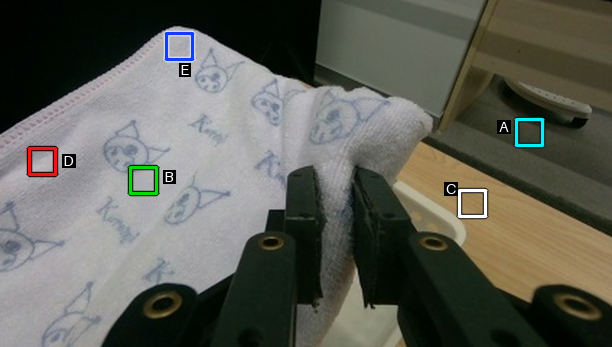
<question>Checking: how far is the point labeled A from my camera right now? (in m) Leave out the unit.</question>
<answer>1.431</answer>
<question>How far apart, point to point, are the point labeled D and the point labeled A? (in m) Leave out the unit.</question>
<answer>1.739</answer>
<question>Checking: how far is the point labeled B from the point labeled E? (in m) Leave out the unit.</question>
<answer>0.076</answer>
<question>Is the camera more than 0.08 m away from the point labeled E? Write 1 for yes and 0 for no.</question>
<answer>1</answer>
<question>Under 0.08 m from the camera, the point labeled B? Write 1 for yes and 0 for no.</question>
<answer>0</answer>
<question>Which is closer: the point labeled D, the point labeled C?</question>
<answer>point labeled D</answer>
